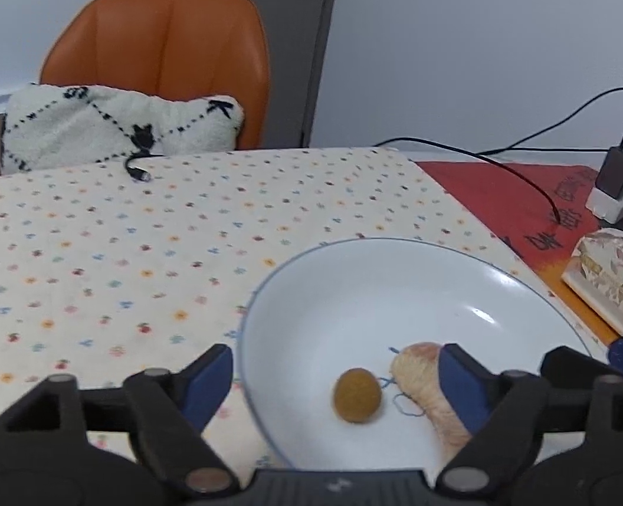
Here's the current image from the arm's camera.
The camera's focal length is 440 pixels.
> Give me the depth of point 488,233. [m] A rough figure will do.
0.39
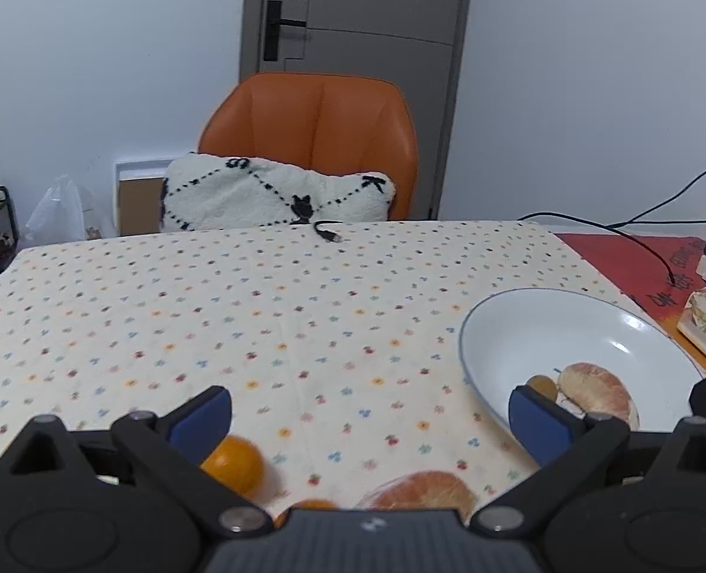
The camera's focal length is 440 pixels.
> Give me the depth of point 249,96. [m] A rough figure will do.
0.89
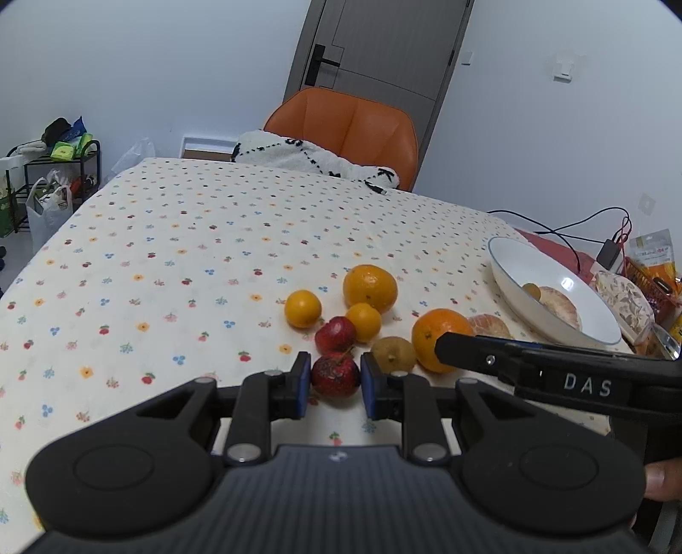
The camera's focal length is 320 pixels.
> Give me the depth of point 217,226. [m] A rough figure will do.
0.28
